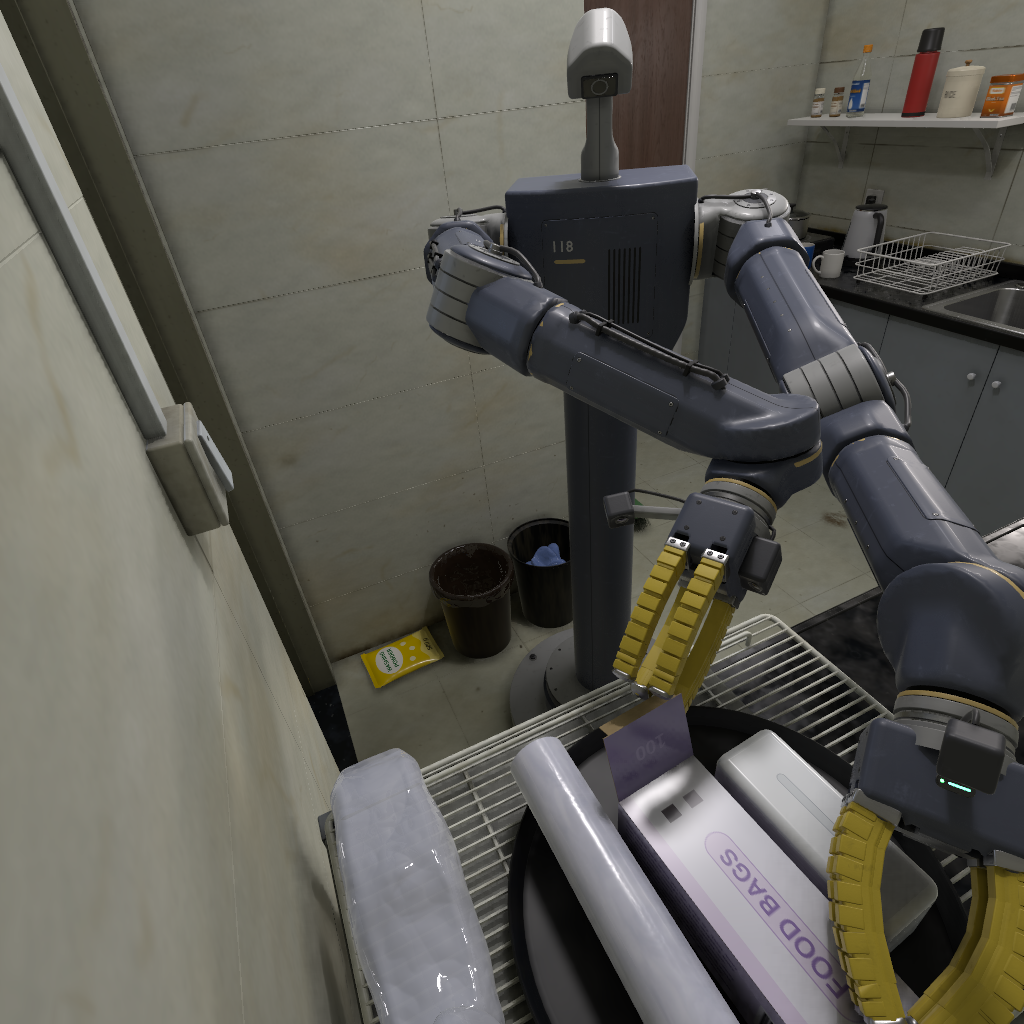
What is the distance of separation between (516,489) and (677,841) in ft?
5.15

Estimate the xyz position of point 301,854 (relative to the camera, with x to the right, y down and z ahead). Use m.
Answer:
(-0.189, 0.307, 0.544)

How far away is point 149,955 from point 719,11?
3.21 meters

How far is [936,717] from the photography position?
366mm

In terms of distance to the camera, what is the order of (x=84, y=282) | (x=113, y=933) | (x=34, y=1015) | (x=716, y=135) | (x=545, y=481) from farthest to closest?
1. (x=716, y=135)
2. (x=545, y=481)
3. (x=84, y=282)
4. (x=113, y=933)
5. (x=34, y=1015)

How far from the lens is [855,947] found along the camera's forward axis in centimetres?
33.0

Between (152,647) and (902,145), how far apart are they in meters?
3.22

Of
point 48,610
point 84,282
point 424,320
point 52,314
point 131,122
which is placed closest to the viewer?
point 48,610

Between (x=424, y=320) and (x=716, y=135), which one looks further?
(x=716, y=135)

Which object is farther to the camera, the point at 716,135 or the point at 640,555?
the point at 716,135

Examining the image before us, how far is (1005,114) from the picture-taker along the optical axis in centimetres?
202.9

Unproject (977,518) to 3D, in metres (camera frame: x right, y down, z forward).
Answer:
(1.646, 0.023, 2.144)

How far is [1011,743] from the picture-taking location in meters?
0.36

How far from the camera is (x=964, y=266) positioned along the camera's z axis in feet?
7.78

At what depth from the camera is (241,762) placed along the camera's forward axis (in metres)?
0.45

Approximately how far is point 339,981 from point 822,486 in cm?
257.3

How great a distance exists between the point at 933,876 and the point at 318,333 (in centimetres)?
146.5

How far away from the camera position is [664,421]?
1.763 ft

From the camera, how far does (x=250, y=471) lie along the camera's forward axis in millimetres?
1472

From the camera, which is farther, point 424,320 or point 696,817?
point 424,320

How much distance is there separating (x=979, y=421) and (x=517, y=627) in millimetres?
1701

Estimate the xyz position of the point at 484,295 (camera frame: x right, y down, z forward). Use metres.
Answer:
(-0.028, -0.220, 0.615)

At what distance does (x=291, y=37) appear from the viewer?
1.18 meters
